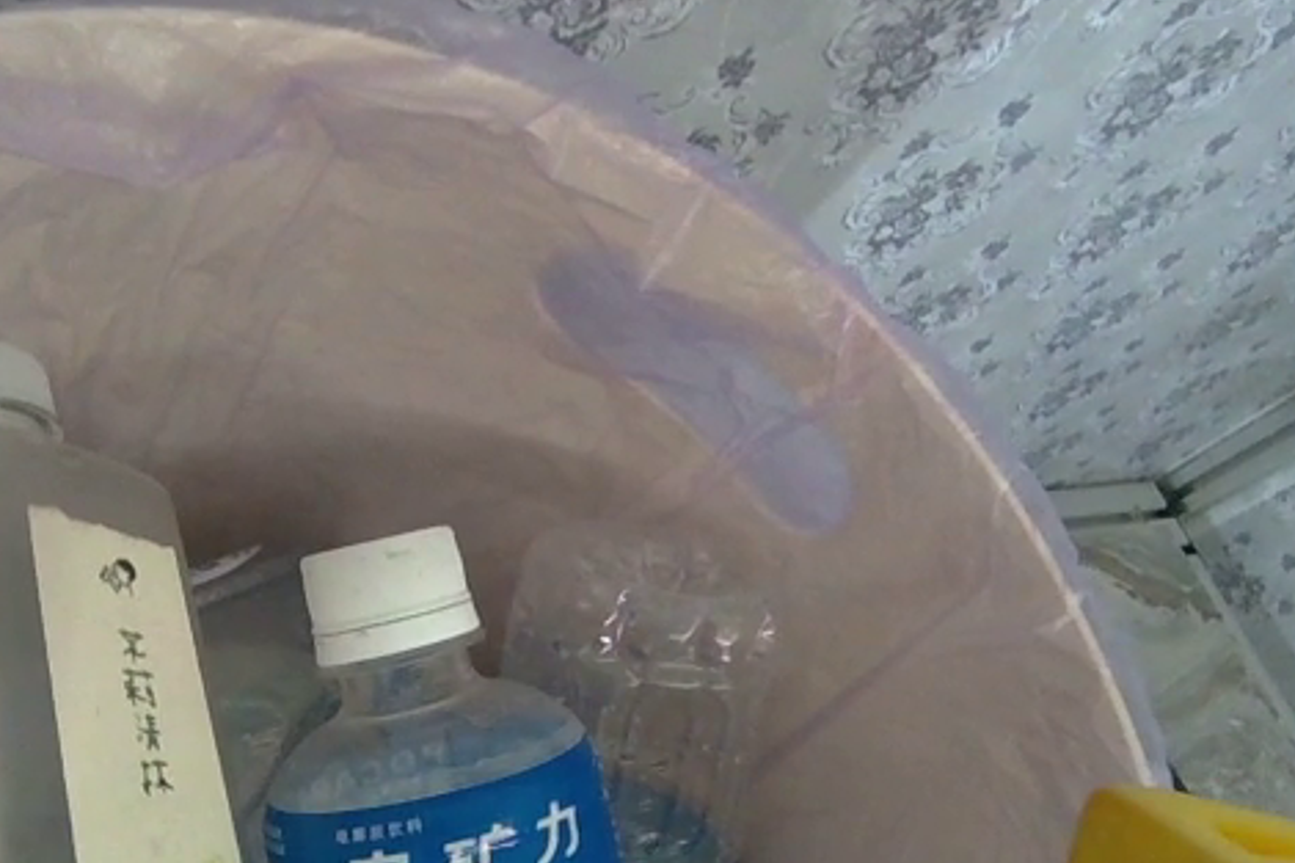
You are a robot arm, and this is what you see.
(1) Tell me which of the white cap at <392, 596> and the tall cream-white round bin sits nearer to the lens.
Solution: the white cap
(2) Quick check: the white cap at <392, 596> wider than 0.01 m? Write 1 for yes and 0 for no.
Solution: 1
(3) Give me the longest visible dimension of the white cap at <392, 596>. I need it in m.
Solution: approx. 0.028 m
